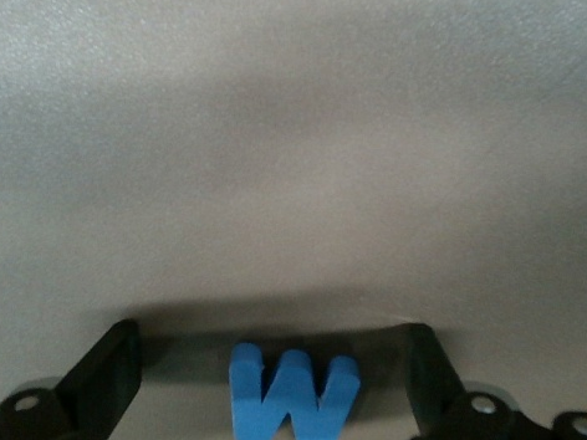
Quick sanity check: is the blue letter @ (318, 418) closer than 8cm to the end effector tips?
yes
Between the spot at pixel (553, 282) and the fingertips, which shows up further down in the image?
the fingertips
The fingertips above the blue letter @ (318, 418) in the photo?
yes
